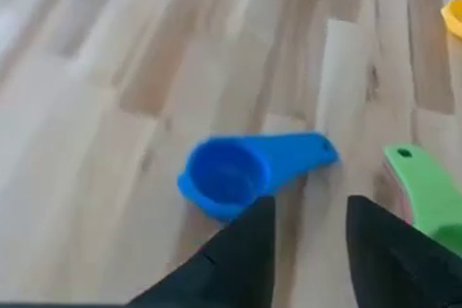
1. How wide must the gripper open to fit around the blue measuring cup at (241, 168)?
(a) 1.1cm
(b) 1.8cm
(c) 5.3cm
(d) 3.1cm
(c) 5.3cm
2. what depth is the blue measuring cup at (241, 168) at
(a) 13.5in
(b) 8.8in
(a) 13.5in
